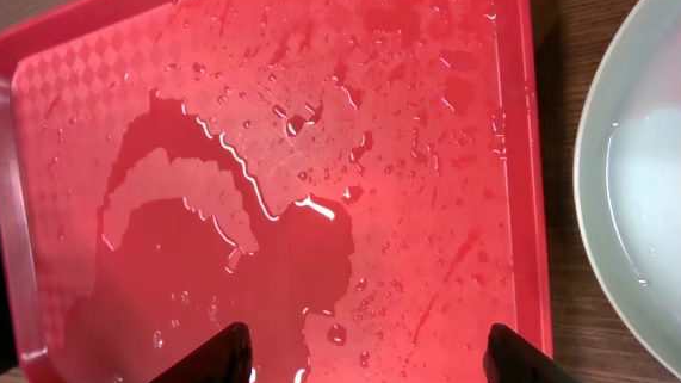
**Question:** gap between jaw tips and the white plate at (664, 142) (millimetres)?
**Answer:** 130

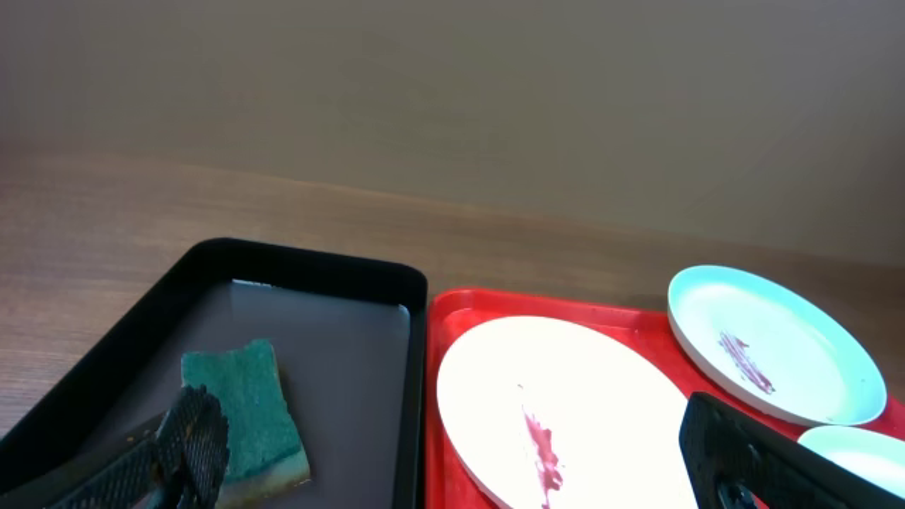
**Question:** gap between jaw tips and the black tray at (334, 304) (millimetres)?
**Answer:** 305

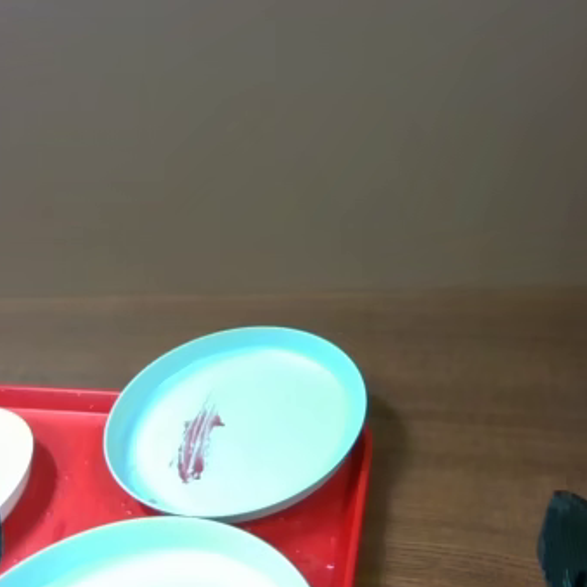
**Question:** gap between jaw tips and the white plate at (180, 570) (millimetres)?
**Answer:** 230

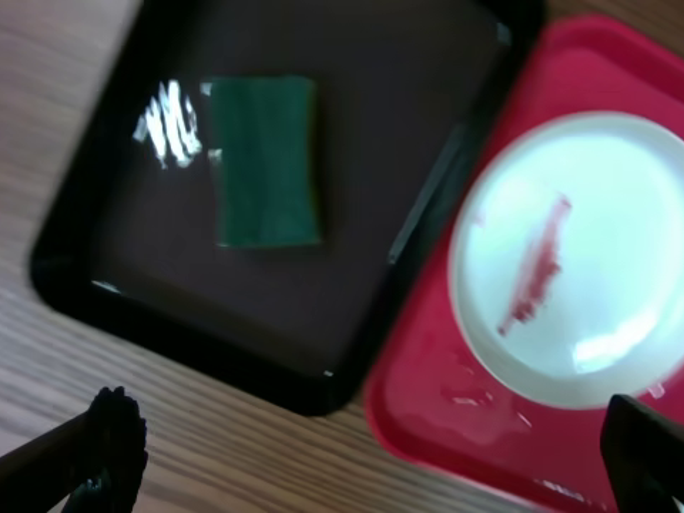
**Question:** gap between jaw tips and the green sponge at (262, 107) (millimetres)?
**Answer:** 196

